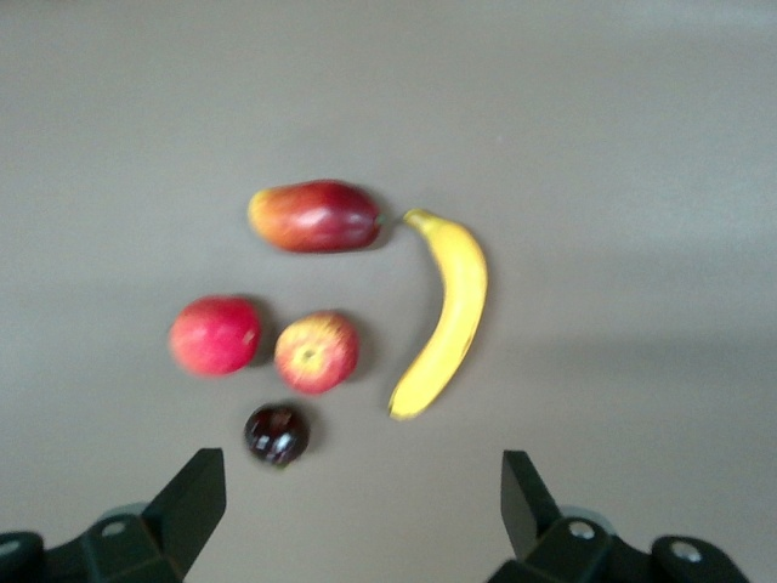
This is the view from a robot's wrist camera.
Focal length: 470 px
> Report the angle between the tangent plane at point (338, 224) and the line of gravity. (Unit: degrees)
69
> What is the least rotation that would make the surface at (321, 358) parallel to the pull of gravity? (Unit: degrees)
80
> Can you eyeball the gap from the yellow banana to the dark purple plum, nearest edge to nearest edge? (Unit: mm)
80
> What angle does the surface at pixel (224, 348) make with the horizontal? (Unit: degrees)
35
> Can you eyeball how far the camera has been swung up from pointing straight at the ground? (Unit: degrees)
11
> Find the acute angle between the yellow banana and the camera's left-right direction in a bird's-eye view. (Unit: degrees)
86
